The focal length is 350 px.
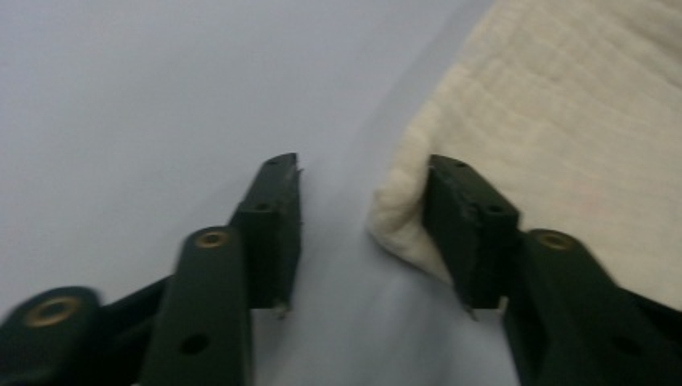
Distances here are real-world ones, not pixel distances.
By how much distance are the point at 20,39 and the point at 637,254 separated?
0.22 m

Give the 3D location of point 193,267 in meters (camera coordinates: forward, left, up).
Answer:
(0.064, 0.027, -0.014)

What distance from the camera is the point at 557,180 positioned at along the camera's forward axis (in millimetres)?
118

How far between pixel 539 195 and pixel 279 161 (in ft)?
0.28

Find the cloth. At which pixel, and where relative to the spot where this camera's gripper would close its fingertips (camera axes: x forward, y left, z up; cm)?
(581, 121), offset (2.4, -8.5, 3.5)

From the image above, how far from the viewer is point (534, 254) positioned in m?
0.07

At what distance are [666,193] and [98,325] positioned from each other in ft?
0.57

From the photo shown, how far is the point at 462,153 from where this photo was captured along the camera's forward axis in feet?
0.38

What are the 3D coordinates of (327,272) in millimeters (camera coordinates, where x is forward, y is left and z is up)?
(108, 4, -25)

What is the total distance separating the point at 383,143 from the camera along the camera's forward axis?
127 millimetres

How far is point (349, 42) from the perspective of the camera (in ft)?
0.47

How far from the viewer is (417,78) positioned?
0.459 feet

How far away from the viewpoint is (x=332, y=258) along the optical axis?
110 mm

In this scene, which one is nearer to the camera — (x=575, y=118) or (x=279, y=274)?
(x=279, y=274)

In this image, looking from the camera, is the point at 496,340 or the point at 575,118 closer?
the point at 496,340

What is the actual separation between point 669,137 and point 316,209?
0.15m

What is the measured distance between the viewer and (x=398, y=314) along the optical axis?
4.16 inches

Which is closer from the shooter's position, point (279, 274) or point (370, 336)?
point (279, 274)
